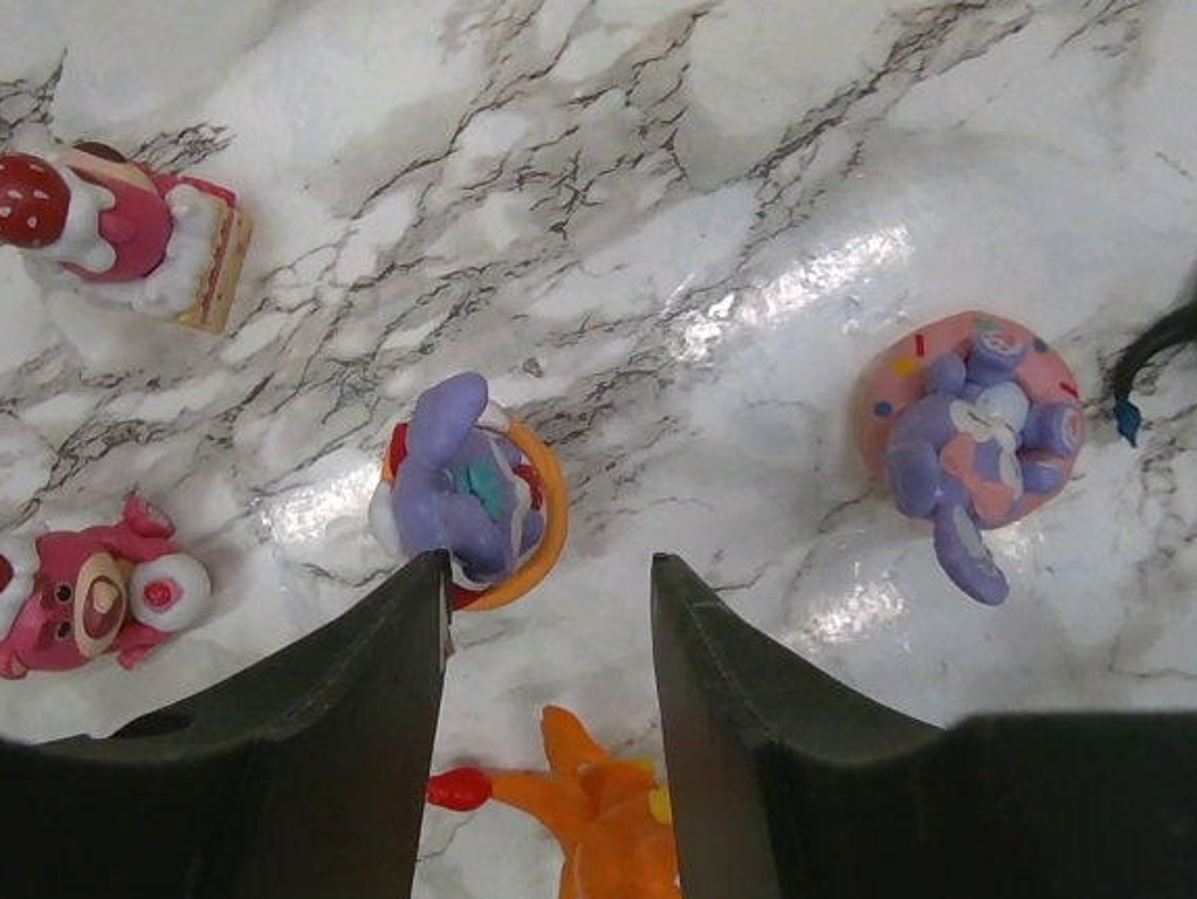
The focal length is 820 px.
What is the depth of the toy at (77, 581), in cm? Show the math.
Actual span ≈ 3.4 cm
Opposite edges: (60, 532), (102, 654)
Span in pixels = sqrt((102 - 60)^2 + (654 - 532)^2) = 129 px
Distance from the camera = focal length * actual span / span in pixels = 820 * 3.4 / 129 = 21.6 cm
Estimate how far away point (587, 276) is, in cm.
24.9
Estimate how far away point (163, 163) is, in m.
0.251
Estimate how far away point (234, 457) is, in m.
0.253
